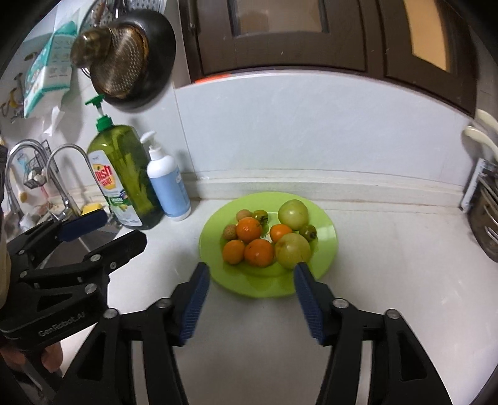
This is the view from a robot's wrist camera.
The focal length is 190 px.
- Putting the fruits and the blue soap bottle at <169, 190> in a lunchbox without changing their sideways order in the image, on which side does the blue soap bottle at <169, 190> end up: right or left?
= left
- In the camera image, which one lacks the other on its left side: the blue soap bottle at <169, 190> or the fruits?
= the blue soap bottle
